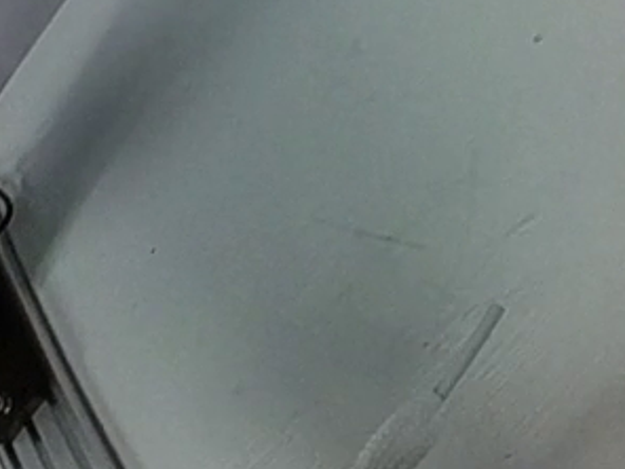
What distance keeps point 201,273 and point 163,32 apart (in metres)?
0.169

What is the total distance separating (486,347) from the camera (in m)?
0.309

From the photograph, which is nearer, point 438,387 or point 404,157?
point 438,387

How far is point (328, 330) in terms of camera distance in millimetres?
354

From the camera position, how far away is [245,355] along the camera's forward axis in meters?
0.378

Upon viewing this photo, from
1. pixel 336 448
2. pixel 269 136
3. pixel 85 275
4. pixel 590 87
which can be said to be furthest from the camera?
pixel 85 275

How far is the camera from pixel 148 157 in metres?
0.447

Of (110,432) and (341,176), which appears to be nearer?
(341,176)

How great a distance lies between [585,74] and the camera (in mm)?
304

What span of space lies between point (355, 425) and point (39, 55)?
390 mm

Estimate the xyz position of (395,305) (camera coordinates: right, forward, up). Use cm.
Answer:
(3.8, 33.7, -3.3)

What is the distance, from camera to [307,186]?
0.376m

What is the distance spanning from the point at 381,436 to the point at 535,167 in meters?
0.140

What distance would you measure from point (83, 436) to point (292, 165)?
0.688ft

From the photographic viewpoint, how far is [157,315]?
417 mm

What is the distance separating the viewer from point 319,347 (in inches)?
13.97

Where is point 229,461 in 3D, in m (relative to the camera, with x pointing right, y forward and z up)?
(-0.045, 0.373, -0.120)

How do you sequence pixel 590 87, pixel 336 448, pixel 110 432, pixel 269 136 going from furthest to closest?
1. pixel 110 432
2. pixel 269 136
3. pixel 336 448
4. pixel 590 87

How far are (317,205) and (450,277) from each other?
83 millimetres

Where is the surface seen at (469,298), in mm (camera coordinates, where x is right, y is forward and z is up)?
(69, 318, -29)

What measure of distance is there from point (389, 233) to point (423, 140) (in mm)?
47

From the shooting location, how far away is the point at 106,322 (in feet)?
1.446

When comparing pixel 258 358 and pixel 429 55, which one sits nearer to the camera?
pixel 429 55
